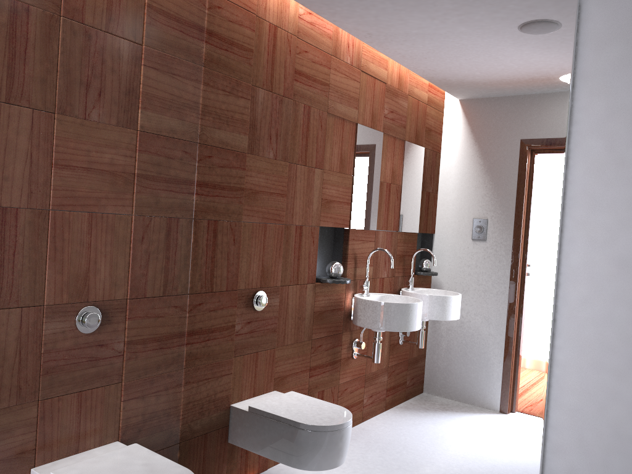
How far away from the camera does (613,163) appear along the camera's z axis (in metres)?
1.41

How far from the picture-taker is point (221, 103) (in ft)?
7.27

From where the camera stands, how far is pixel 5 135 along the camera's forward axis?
1679mm

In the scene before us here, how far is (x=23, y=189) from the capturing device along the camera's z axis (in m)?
1.74

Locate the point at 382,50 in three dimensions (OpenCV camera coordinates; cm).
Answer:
(22, -61, 178)

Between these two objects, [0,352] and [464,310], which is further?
[0,352]

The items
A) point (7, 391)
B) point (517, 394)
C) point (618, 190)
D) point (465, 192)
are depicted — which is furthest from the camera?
point (7, 391)

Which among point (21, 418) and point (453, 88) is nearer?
point (453, 88)

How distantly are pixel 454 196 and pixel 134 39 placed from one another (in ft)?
4.26

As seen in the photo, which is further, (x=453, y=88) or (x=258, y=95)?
(x=258, y=95)

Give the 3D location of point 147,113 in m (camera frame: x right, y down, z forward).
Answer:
(-0.64, -0.47, 2.07)

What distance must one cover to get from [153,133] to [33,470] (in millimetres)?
1246

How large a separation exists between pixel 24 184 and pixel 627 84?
5.79ft

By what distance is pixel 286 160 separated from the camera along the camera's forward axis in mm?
2012

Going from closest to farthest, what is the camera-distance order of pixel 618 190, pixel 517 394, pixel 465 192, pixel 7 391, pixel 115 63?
pixel 618 190, pixel 517 394, pixel 465 192, pixel 7 391, pixel 115 63

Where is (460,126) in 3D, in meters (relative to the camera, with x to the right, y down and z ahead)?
(0.43, -0.33, 1.62)

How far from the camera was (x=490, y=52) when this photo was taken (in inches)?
62.1

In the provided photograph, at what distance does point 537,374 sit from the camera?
148 centimetres

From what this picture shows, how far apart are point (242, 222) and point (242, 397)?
2.22 feet

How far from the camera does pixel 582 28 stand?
1457 millimetres

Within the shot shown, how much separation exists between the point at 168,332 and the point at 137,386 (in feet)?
0.77

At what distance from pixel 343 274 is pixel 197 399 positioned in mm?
897

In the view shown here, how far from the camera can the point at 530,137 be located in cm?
151
